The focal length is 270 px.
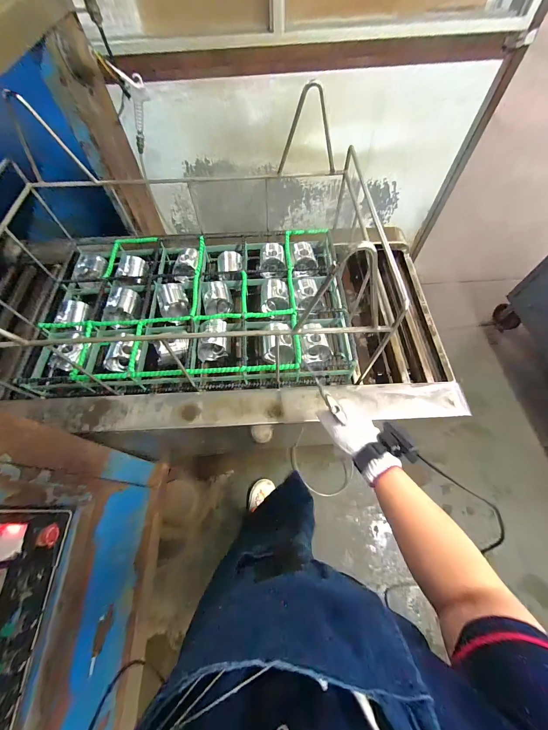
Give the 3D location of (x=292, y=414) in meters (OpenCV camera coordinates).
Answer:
(0.044, 0.114, 0.633)

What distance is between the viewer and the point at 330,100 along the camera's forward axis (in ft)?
3.649

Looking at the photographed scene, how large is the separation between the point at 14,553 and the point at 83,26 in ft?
3.851

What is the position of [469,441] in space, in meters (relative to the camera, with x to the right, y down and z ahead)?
(0.951, 0.370, 1.319)

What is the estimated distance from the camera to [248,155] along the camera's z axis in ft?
3.834

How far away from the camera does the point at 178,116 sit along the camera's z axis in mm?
1028

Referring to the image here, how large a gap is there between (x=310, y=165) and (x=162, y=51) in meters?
0.655

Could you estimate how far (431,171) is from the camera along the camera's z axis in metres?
1.228

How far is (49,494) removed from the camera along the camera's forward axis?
507 mm

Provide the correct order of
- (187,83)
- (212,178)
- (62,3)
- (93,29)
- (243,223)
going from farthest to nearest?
1. (243,223)
2. (212,178)
3. (187,83)
4. (93,29)
5. (62,3)

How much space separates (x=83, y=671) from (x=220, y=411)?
2.117ft

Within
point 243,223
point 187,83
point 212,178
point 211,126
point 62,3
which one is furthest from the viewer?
point 243,223

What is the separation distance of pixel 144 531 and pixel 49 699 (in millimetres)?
421

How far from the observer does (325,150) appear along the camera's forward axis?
3.933 feet

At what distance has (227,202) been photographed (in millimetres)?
1282

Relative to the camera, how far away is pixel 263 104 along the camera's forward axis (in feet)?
3.413

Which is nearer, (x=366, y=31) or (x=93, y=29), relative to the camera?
(x=93, y=29)

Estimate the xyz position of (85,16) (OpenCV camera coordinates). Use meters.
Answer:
(-0.464, -0.859, 0.669)

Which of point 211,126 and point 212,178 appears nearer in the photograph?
point 211,126

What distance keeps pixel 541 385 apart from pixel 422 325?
49.29 inches

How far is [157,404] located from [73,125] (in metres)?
0.733

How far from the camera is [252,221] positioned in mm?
1356

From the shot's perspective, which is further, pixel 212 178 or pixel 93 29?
pixel 212 178
